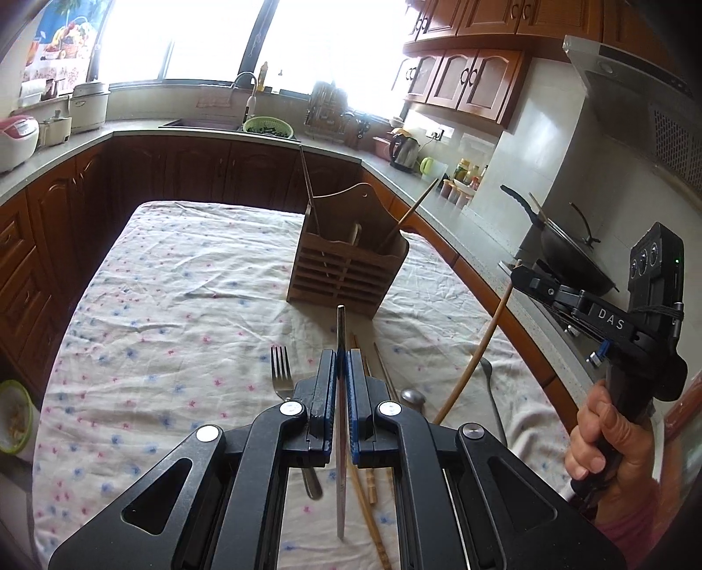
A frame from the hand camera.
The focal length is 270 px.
How far does the camera sit from the point at <110, 291>? Answer in a sentence.
Answer:
In camera coordinates, the point at <110, 291> has a depth of 29.1 centimeters.
What's the distance between the point at <112, 341> and the point at <110, 291>? Answer in a sentence.
Answer:
The direct distance between the point at <112, 341> and the point at <110, 291> works out to 9.7 centimeters.
50 centimeters — is the point at <262, 400> closer than that to the camera?
Answer:
yes
